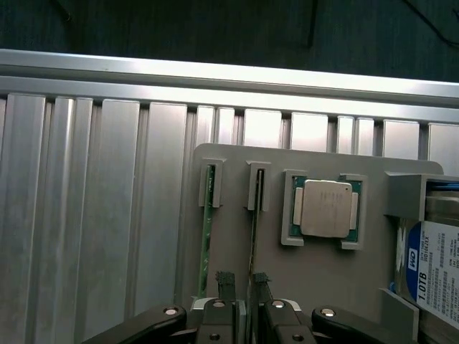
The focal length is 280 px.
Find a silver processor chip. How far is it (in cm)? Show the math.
Pixel: (327, 200)
Opposite edges: (324, 237), (328, 181)
Span in pixels = sqrt((328 - 324)**2 + (237 - 181)**2) = 56 px
Physical span ~ 4.3 cm
Depth = focal length * physical span / span in pixels = 280 * 4.3 / 56 = 21.5 cm
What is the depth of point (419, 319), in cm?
19.2
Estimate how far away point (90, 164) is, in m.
0.23
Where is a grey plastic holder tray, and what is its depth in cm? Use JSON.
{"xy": [318, 272], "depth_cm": 22.6}
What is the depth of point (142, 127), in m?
0.24
